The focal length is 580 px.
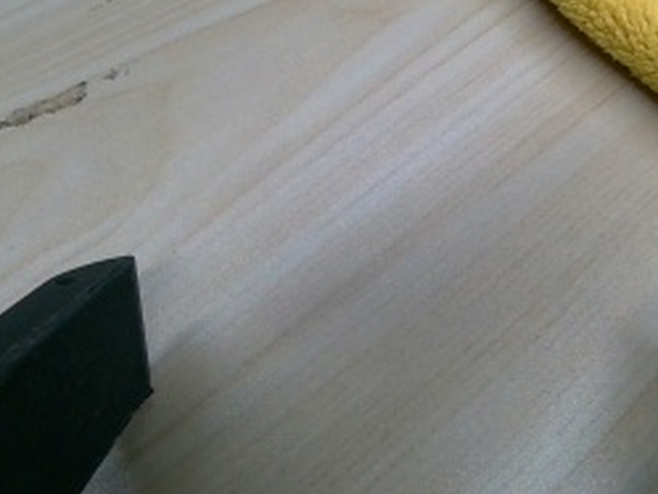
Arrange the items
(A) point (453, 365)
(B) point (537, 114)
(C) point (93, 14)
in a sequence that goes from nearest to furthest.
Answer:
1. (A) point (453, 365)
2. (B) point (537, 114)
3. (C) point (93, 14)

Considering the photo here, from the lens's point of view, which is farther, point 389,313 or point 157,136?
point 157,136

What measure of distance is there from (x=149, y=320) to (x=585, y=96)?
0.101 m

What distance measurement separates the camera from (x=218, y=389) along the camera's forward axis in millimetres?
99

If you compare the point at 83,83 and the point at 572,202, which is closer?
the point at 572,202

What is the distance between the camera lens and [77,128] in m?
0.126

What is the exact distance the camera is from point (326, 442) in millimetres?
94

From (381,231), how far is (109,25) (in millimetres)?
85

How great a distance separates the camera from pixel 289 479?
0.302 ft

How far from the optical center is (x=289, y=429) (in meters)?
0.096

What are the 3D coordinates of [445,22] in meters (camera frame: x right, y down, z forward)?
(0.028, -0.053, 0.133)

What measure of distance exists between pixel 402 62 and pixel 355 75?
1.1cm

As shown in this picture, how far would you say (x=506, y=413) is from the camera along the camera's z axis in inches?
3.69

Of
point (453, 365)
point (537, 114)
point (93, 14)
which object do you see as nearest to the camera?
point (453, 365)

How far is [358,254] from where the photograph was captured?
10.9 cm

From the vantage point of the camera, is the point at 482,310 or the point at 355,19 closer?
the point at 482,310

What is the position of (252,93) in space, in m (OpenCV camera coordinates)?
(-0.017, -0.034, 0.127)

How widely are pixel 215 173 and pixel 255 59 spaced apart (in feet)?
0.102

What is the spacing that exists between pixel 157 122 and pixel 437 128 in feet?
0.196

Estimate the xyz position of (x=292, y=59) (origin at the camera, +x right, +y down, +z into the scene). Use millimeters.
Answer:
(-8, -43, 131)

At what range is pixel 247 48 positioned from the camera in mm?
133

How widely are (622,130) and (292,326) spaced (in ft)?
0.263

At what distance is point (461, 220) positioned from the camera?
0.110 metres
